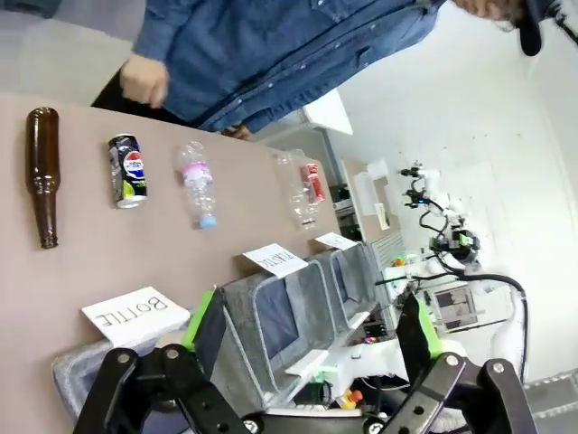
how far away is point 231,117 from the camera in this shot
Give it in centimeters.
76.5cm.
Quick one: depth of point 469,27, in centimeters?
275.7cm.
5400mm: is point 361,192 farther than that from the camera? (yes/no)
No.
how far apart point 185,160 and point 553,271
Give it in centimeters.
355.2cm.
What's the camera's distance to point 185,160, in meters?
0.612m.
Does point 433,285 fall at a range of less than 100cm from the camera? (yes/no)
No.
